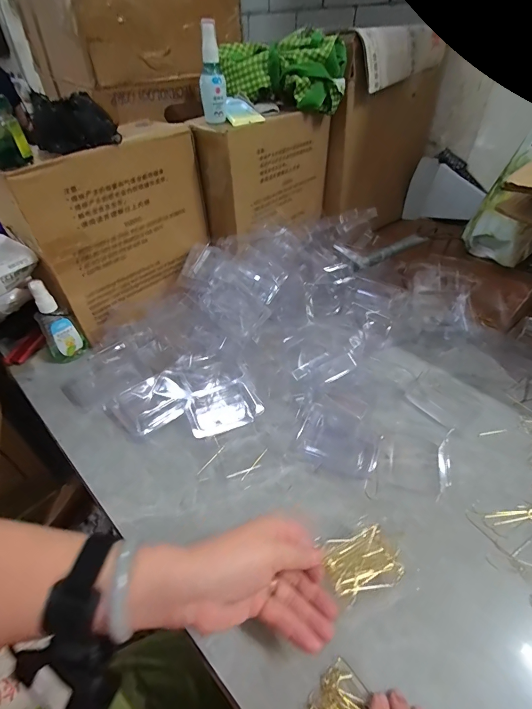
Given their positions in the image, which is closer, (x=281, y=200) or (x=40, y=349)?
(x=40, y=349)

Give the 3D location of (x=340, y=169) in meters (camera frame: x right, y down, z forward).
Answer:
(0.155, -0.387, 0.738)

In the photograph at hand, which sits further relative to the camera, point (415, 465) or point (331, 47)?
point (331, 47)

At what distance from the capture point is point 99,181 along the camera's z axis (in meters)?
0.482

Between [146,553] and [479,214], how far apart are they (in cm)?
85.8

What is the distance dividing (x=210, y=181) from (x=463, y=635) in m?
0.670

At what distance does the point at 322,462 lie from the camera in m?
0.419

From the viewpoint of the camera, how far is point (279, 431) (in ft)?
1.478

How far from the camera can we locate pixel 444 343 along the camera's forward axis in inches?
22.43

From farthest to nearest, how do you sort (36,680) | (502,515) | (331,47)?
(331,47) > (502,515) > (36,680)

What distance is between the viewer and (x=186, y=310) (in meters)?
0.593

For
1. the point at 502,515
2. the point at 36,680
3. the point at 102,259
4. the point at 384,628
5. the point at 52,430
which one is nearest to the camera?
the point at 36,680

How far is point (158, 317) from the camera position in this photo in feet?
1.905

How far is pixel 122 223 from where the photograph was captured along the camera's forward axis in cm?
53.8

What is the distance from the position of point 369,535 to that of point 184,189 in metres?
0.562

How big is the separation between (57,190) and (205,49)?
29.9cm

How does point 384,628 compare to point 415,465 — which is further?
point 415,465

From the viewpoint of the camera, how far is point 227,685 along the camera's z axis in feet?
0.917

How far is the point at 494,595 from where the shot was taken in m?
0.318

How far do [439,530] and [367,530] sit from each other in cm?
8.9

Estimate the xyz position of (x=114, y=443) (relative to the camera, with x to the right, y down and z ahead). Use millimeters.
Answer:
(-192, 113, 448)

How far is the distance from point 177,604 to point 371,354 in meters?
0.408

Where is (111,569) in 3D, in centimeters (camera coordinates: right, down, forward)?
(-10.9, 15.2, 24.9)
